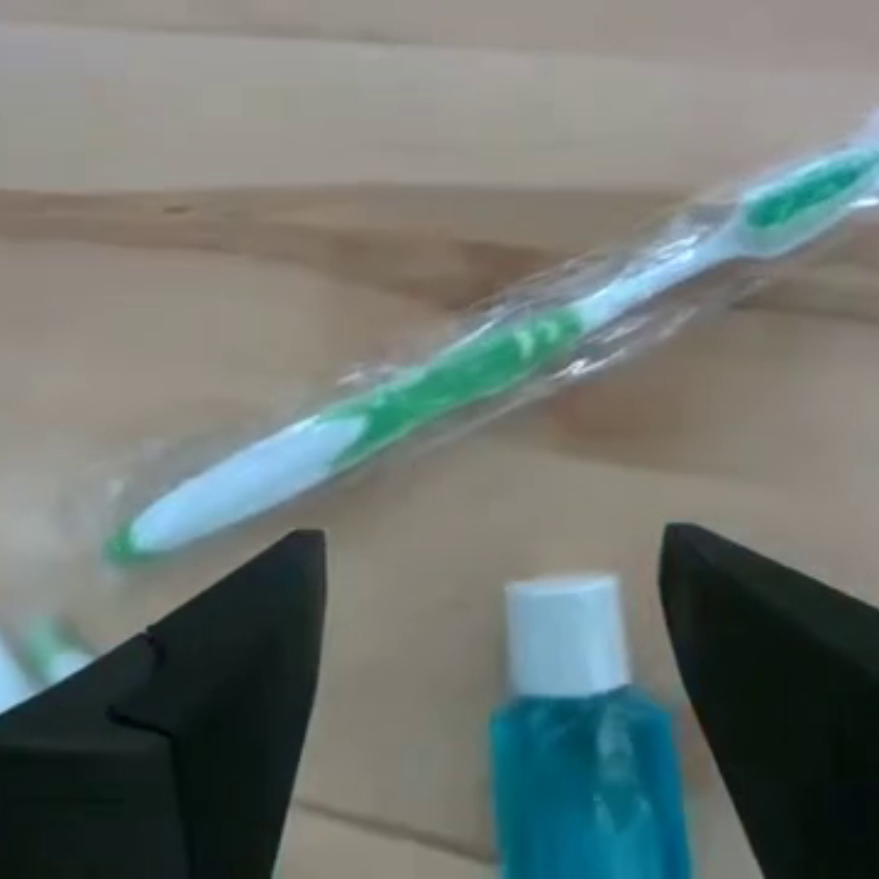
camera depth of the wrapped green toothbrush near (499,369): 17cm.
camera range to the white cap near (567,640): 15cm.
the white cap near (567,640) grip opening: 2cm.
